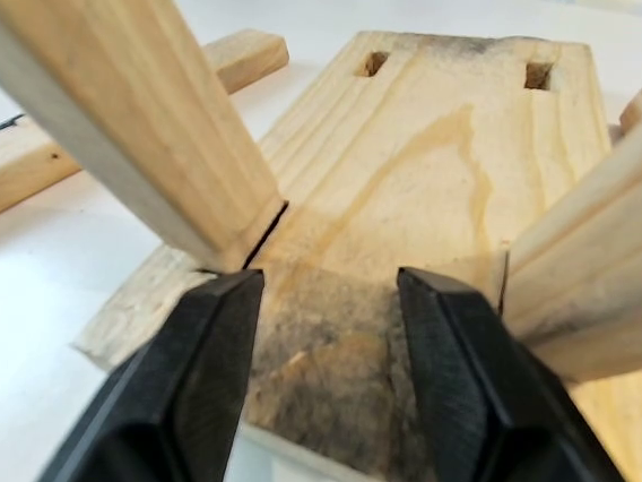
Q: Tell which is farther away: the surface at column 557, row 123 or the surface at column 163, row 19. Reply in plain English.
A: Between the surface at column 557, row 123 and the surface at column 163, row 19, the greater distance from the camera belongs to the surface at column 557, row 123.
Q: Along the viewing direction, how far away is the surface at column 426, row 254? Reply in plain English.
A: The surface at column 426, row 254 lies at roughly 11.0 cm from the camera.
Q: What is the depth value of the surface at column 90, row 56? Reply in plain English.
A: The distance between the lens and the surface at column 90, row 56 is 6.8 cm.
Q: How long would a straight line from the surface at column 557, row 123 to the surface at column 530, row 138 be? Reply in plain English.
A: The Euclidean distance from the surface at column 557, row 123 to the surface at column 530, row 138 measures 1.6 cm.
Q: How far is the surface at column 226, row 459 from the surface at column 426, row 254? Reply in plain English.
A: The vector from the surface at column 226, row 459 to the surface at column 426, row 254 has a length of 8.0 cm.
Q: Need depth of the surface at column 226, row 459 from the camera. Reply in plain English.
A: The scene depth at the surface at column 226, row 459 is 6.7 cm.
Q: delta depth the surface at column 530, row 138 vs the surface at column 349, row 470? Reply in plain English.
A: From the camera, the surface at column 530, row 138 is more distant than the surface at column 349, row 470 by 6.5 cm.
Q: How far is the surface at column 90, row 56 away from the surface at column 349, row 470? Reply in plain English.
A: Taking depth into account, the surface at column 90, row 56 and the surface at column 349, row 470 are 10.2 cm apart.
